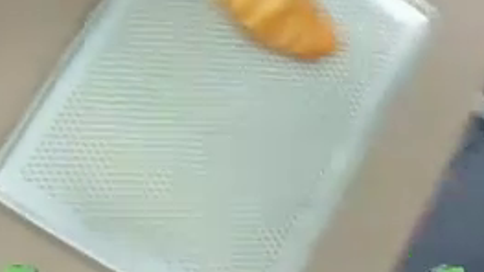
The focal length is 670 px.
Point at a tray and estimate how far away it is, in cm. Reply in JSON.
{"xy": [188, 155], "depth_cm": 64.3}
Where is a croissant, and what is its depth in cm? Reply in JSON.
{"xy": [271, 2], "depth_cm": 62.9}
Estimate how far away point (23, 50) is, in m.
0.621
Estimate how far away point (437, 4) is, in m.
0.724
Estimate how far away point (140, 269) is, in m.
0.619
